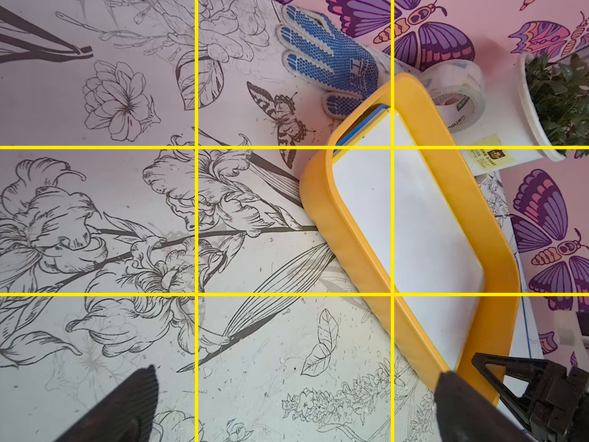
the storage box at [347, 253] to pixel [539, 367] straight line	253 millimeters
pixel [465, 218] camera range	459 millimeters
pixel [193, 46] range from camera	294 millimeters
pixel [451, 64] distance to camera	430 millimeters
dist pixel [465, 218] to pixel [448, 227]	32 millimeters
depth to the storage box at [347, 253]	303 millimeters
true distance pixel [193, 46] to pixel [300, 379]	324 millimeters
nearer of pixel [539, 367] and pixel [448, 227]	pixel [539, 367]
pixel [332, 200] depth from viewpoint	264 millimeters
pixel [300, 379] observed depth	288 millimeters
